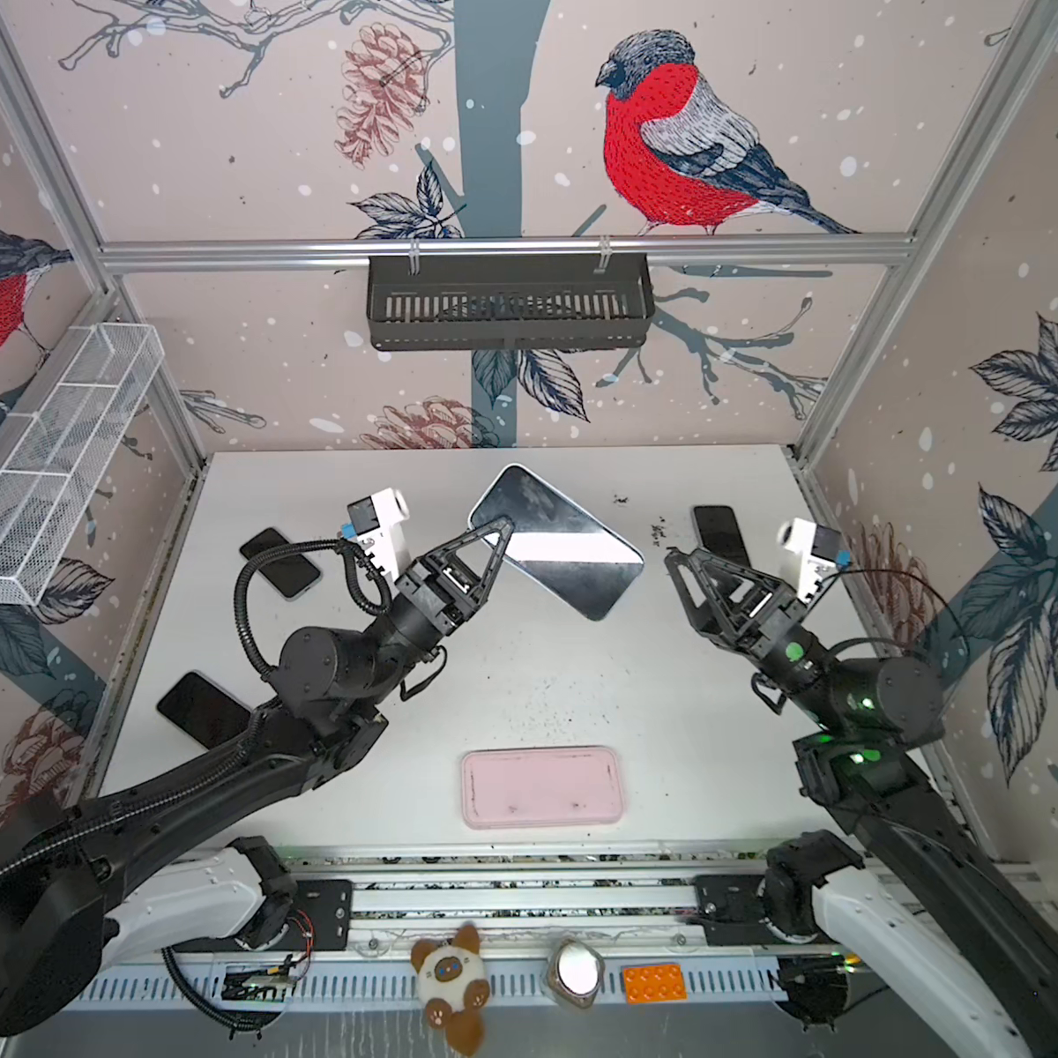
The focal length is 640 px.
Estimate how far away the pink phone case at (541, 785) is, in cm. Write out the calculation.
Endpoints: (461, 788), (621, 782)
Actual span ≈ 20.5 cm
Span in pixels = √((621 - 461)² + (788 - 782)²) = 160 px
Depth = focal length · actual span / span in pixels = 640 · 20.5 / 160 = 82.0 cm
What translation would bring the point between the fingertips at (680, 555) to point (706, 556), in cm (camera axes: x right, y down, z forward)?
1.1, -0.1, -3.9
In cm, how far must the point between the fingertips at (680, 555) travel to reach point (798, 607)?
10.9
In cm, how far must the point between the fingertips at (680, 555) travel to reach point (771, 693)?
15.2
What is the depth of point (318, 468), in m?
1.262
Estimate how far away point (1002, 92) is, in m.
0.795
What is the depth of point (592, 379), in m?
1.188
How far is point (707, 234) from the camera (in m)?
0.983
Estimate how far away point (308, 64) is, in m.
0.811
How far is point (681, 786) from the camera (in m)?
0.841
